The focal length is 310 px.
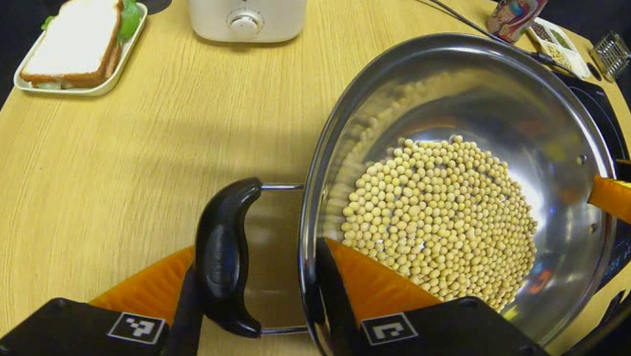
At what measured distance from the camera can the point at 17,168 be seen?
171 millimetres

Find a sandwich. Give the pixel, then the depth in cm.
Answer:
[78,42], 18.9 cm

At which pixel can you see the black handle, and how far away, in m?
[228, 256], 0.115 m

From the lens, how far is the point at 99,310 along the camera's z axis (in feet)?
0.223

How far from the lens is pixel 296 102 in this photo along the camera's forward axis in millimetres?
249

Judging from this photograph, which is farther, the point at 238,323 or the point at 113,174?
the point at 113,174

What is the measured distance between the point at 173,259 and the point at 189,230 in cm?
8.0

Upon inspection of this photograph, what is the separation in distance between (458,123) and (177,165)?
22.6cm

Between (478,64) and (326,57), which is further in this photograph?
(326,57)

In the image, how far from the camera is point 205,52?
0.251 meters

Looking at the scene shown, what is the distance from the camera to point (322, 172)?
5.25 inches

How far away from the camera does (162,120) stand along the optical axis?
22.0 cm

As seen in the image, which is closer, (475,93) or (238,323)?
(238,323)

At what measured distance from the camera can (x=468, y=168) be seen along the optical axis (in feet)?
0.752

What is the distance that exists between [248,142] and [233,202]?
11.5cm

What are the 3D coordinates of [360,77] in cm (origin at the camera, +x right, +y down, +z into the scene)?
(2.5, -5.8, 14.8)

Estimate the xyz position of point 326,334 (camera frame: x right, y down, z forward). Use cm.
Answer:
(0.7, 7.2, 10.7)

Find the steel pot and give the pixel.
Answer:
[475,104]

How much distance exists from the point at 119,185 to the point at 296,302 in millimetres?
161

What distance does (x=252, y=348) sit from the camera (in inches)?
7.14
